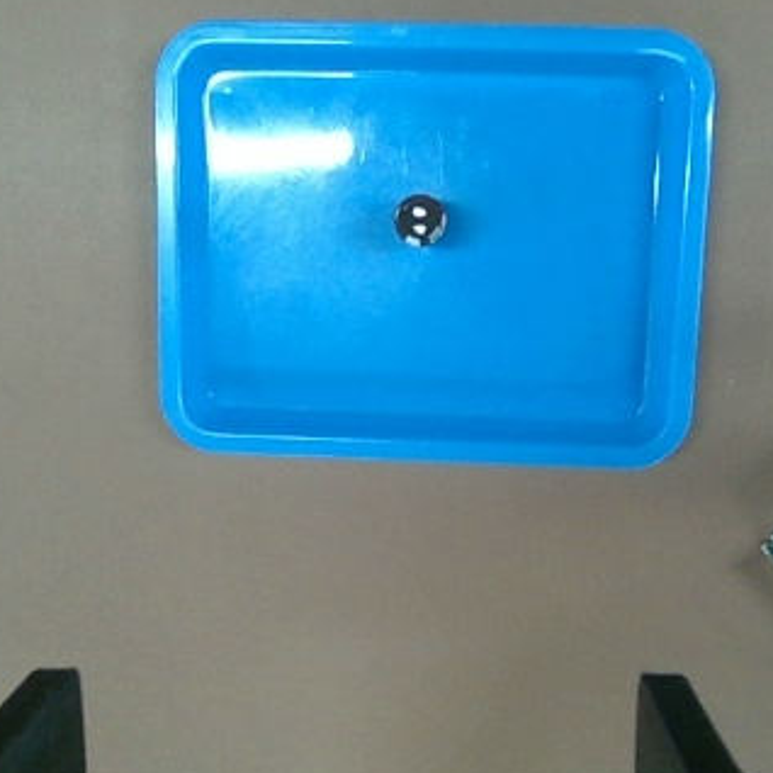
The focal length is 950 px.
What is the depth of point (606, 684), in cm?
64.8
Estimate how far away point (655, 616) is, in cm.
63.8
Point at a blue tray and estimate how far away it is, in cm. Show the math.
Location: (533, 336)
Edge pixels: (160, 236), (704, 250)
Apparent size = √((704 − 160)² + (250 − 236)²) = 544 px
Physical size ≈ 33.4 cm
Depth = focal length × physical size / apparent size = 950 × 33.4 / 544 = 58.3 cm
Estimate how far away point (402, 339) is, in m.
0.614
